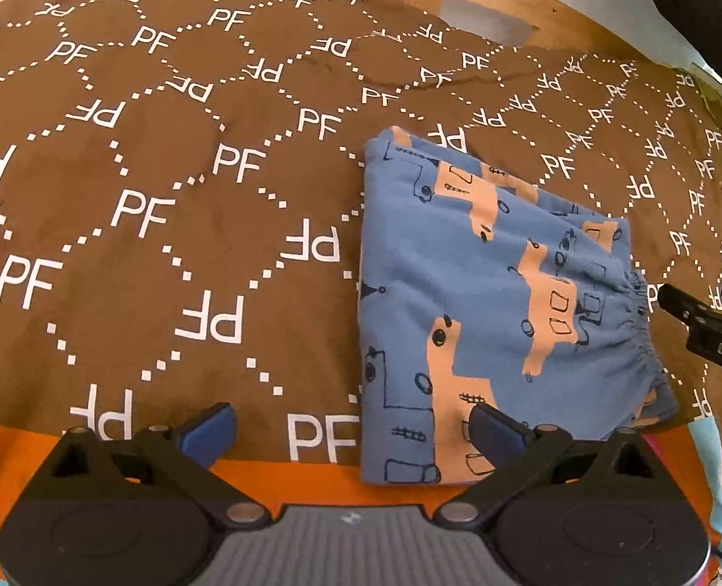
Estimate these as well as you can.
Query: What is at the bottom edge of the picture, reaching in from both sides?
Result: A black robotic gripper
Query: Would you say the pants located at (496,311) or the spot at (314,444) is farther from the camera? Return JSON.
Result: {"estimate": "pants located at (496,311)"}
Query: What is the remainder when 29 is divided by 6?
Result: The remainder is 5.
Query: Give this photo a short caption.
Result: Folded garment on printed brown fabric
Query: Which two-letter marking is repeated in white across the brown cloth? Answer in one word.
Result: PF
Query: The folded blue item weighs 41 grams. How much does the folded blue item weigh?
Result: 41 grams
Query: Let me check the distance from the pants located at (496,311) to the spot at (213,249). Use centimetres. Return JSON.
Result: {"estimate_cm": 15.0}
